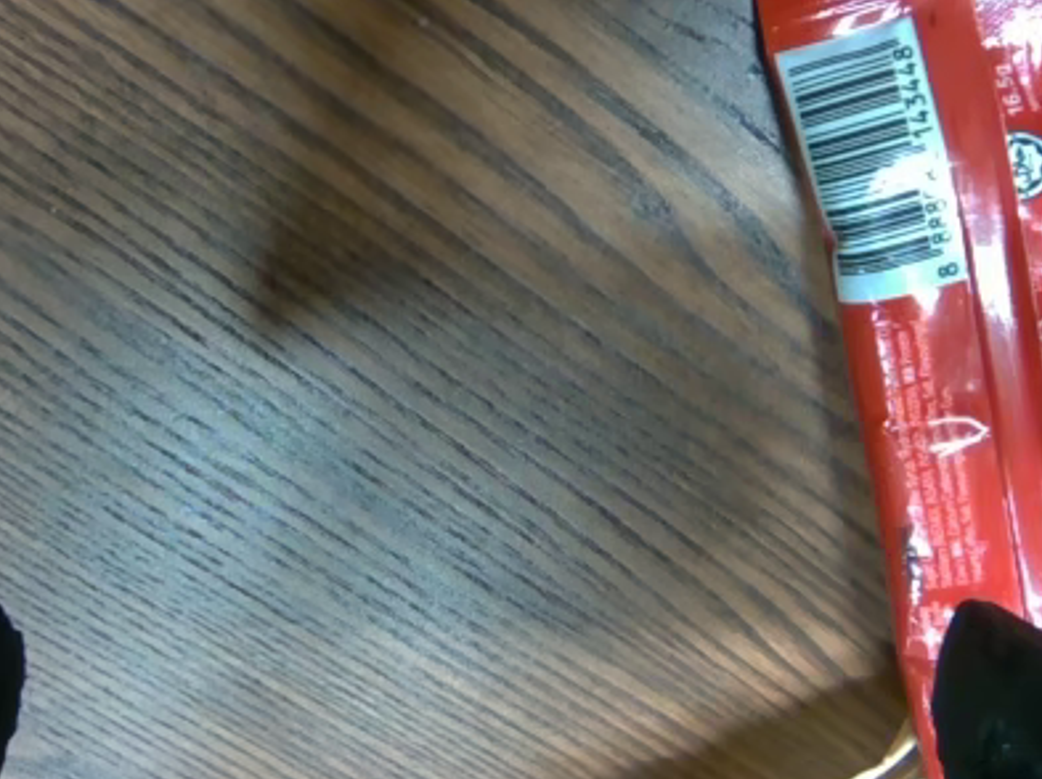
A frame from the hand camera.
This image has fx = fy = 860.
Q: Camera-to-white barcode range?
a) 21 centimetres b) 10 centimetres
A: b)
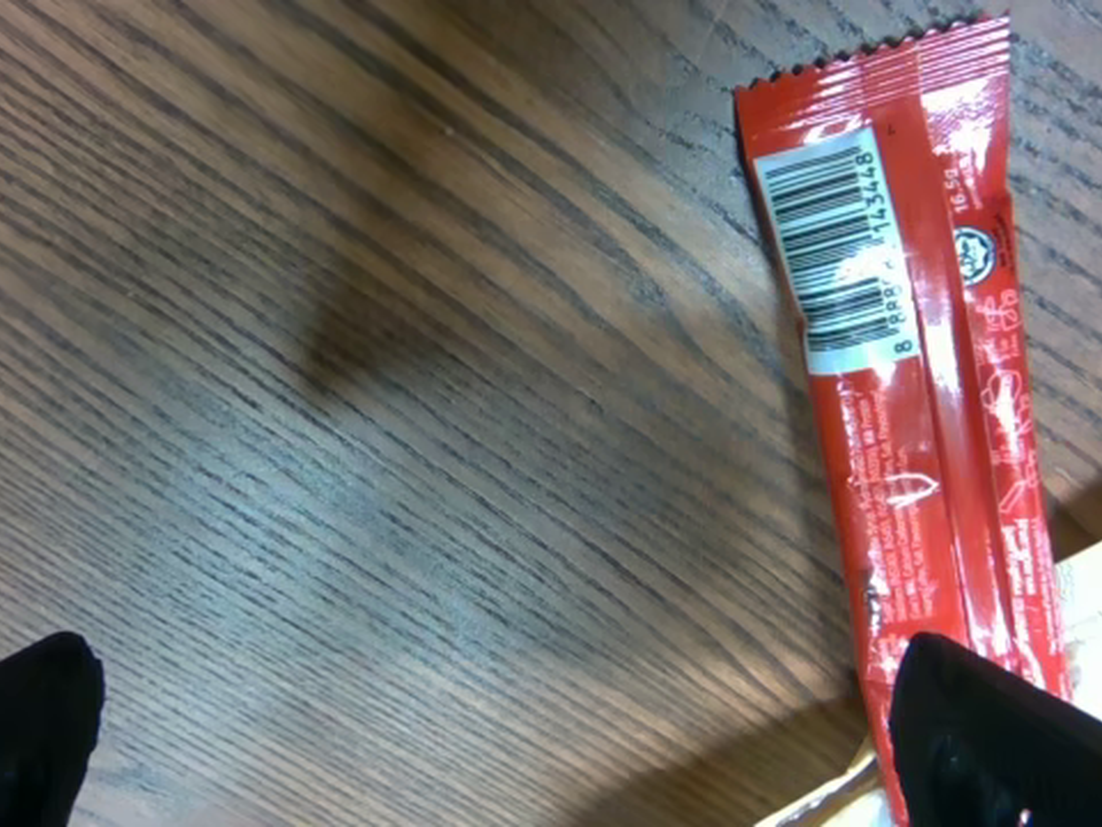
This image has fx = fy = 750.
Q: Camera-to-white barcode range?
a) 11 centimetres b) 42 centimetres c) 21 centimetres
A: a)
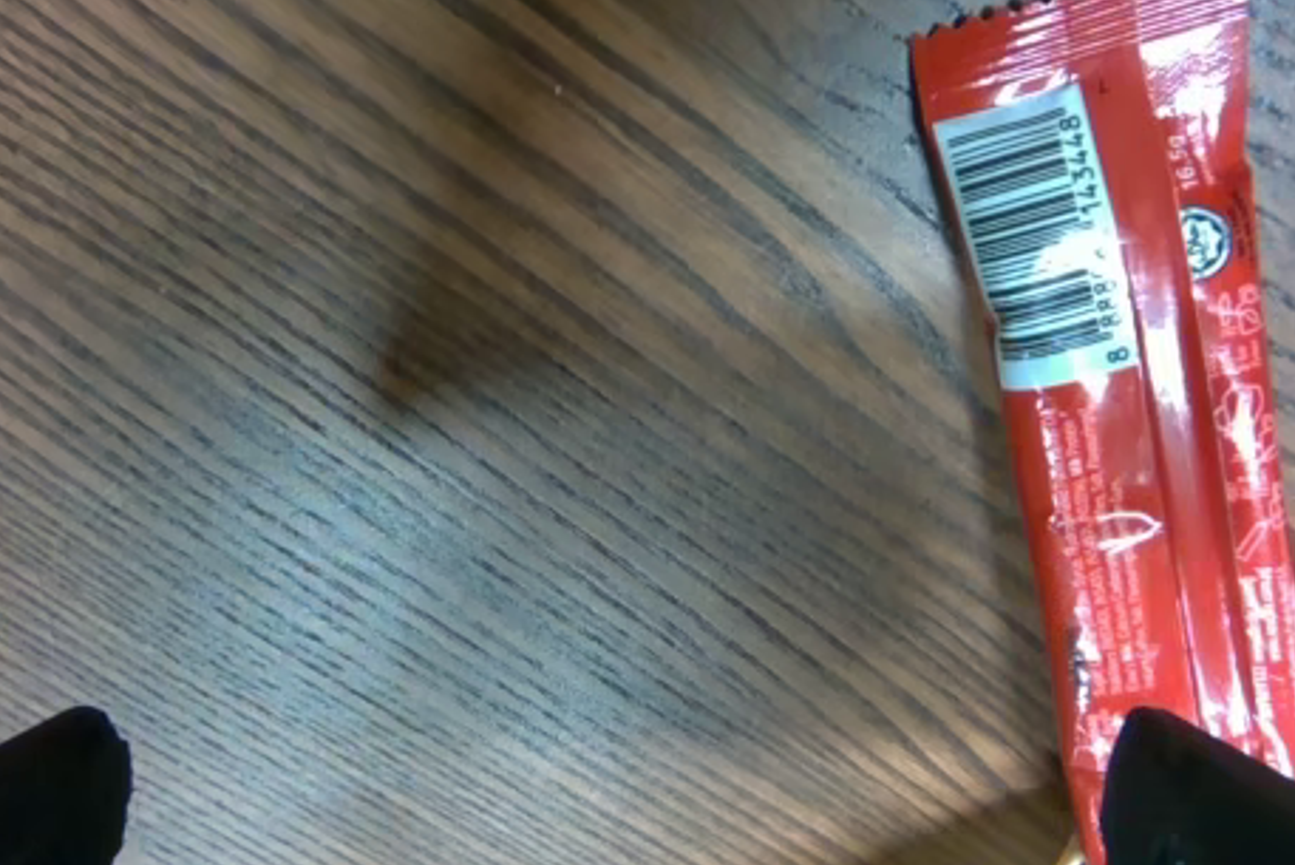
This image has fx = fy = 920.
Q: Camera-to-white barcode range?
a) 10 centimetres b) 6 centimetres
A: a)
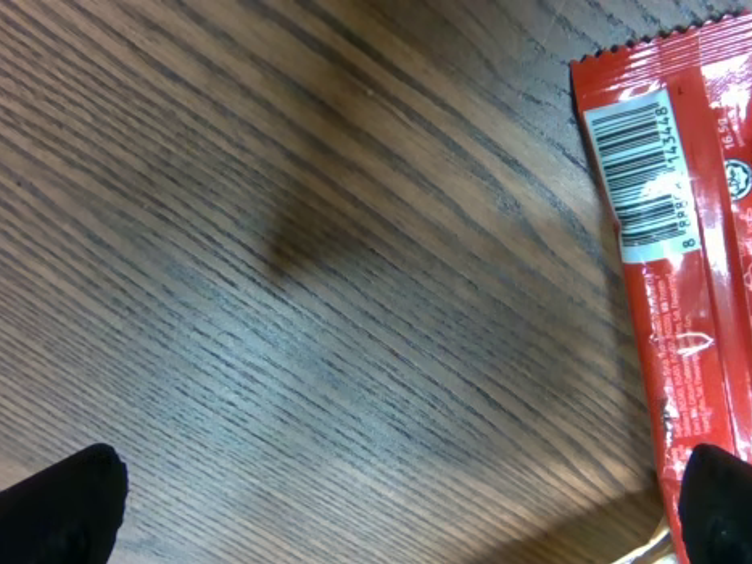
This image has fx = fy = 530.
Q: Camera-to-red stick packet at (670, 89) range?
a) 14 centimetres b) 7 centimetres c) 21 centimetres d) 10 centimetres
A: d)
